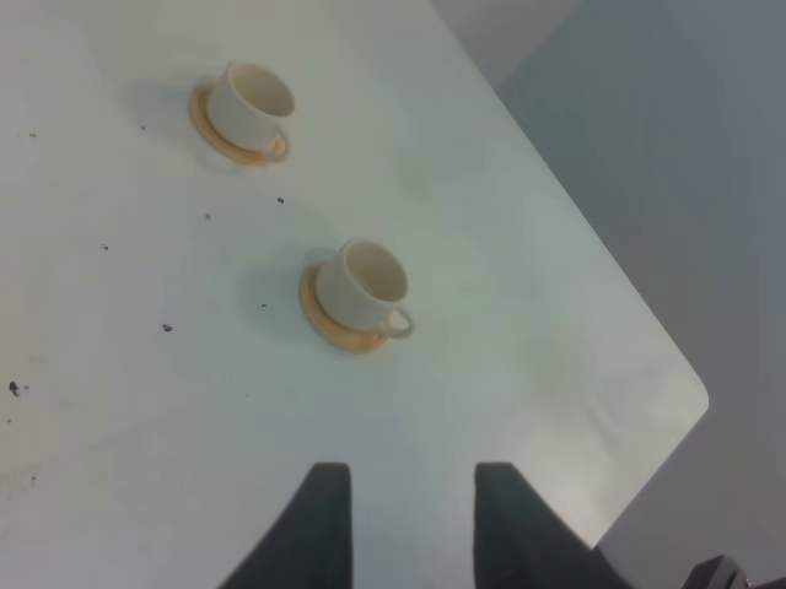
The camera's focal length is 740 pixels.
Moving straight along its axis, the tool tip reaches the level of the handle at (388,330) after 0.356 m.
